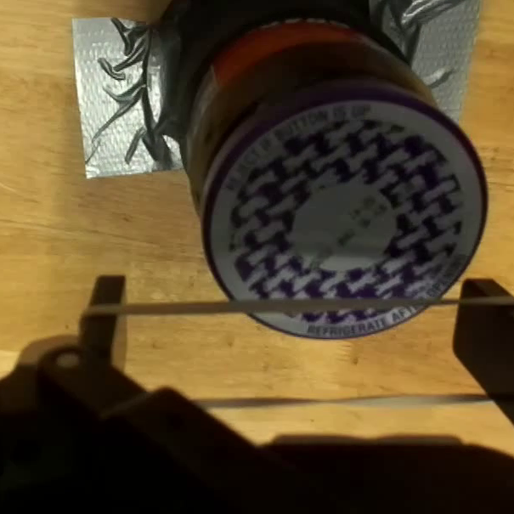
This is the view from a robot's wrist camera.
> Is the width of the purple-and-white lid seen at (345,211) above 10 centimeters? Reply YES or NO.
NO
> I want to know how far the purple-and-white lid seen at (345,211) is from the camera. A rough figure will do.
14 centimeters
